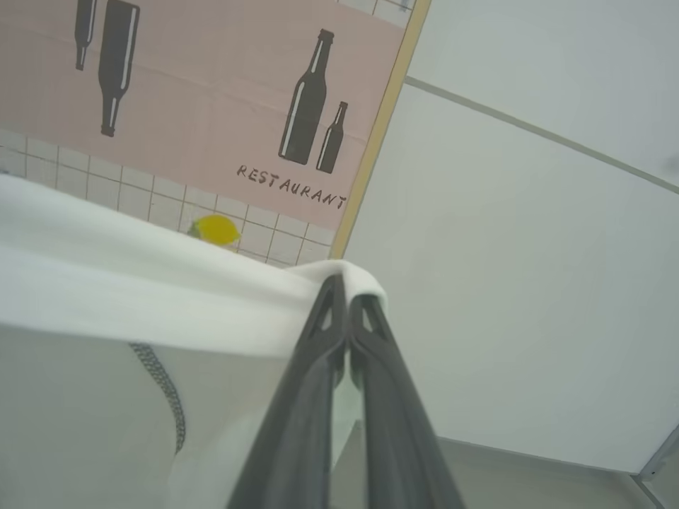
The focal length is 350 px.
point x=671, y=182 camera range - 75.3 cm
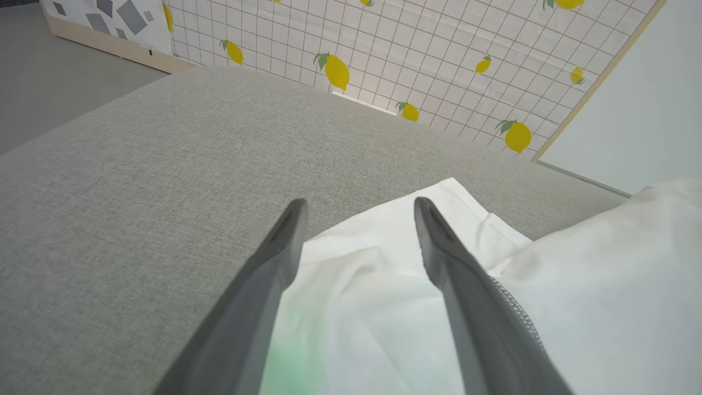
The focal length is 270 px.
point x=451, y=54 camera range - 72.1 cm
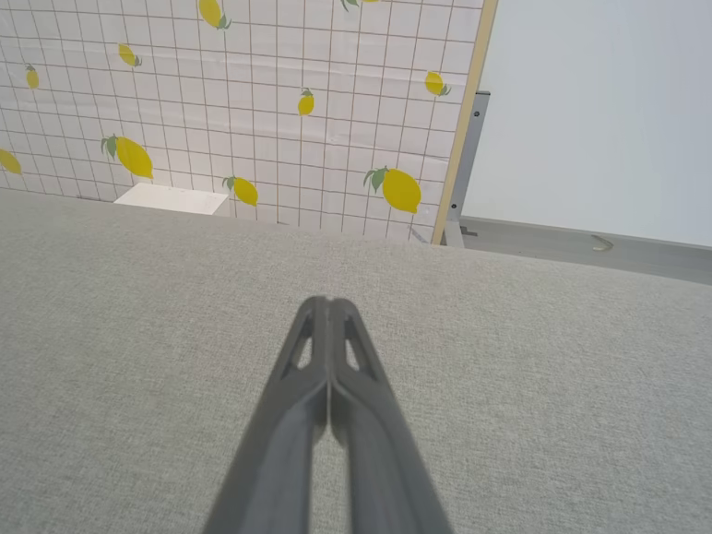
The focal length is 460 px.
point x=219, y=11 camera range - 79.7 cm
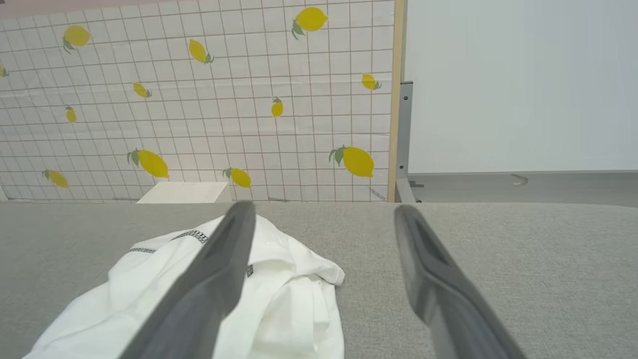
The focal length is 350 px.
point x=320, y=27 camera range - 81.6 cm
